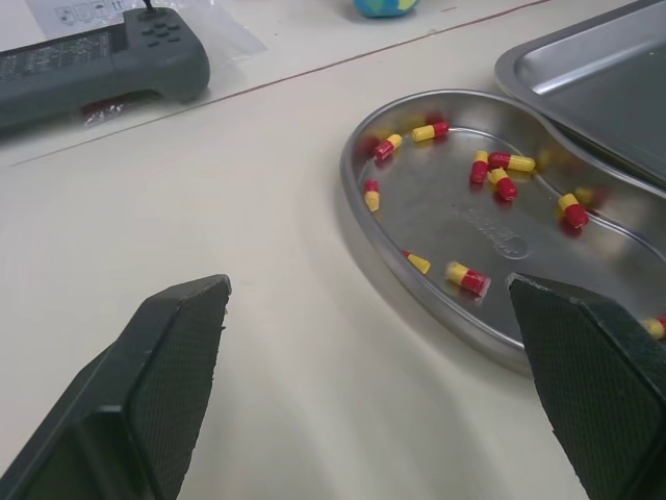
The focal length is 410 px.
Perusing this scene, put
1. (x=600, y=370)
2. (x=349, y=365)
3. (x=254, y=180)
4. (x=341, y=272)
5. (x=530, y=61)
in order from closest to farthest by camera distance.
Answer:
(x=600, y=370), (x=349, y=365), (x=341, y=272), (x=254, y=180), (x=530, y=61)

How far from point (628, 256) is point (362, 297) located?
0.372 feet

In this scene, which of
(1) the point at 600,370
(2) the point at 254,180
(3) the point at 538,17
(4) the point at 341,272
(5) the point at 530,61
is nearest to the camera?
(1) the point at 600,370

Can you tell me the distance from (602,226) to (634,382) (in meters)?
0.15

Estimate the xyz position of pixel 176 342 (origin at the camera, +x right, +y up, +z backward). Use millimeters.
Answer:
(-27, -15, -70)

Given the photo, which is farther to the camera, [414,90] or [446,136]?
[414,90]

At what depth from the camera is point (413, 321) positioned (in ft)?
0.51

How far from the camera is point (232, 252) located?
0.19 meters

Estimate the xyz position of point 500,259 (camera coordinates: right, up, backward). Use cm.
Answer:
(7.2, -0.3, -17.9)

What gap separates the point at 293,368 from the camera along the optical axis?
0.480 feet

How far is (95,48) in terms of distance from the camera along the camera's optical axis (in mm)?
273

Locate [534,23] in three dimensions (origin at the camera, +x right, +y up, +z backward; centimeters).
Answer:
(16.1, 18.6, -32.6)

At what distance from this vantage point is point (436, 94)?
0.23 meters

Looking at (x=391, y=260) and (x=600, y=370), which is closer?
(x=600, y=370)

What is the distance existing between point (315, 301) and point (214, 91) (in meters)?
0.20

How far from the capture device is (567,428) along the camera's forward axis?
7.6 centimetres

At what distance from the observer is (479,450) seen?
124 mm

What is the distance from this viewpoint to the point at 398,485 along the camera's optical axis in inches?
4.69

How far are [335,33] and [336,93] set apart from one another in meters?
0.10

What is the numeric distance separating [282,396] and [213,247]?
81 millimetres

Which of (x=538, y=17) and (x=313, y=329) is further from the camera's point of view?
(x=538, y=17)

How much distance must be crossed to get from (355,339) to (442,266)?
55 mm

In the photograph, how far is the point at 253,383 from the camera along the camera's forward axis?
0.471 feet
